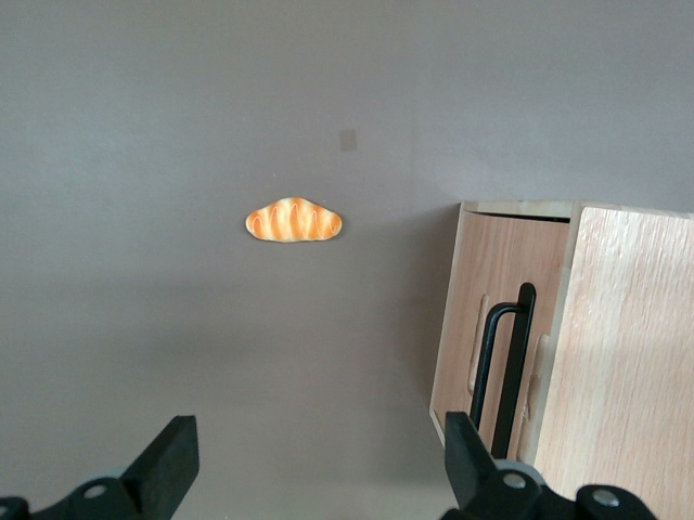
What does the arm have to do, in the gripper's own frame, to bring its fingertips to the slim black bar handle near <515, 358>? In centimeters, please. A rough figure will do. 16 right, 7 down, 21 forward
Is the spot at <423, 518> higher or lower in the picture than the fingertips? lower
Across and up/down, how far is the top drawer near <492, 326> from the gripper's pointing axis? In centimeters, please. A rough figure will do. 14 right, 4 down
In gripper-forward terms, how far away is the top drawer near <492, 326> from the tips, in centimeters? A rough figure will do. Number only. 21
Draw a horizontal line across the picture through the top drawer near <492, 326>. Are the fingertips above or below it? below
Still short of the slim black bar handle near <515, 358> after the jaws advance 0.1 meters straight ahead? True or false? true
